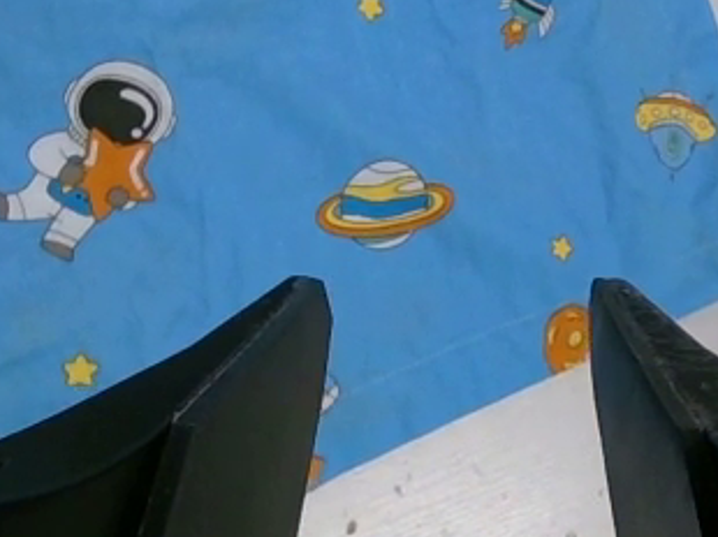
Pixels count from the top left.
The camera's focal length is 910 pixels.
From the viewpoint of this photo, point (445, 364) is 40.2cm away.
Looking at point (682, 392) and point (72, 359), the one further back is point (72, 359).
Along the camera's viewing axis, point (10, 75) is 34.5cm out.
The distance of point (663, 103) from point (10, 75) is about 29.9cm.
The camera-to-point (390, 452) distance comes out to 39.4cm.
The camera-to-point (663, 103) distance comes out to 44.5cm.
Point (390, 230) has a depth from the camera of 39.4cm.
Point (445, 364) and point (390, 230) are 6.4cm apart.
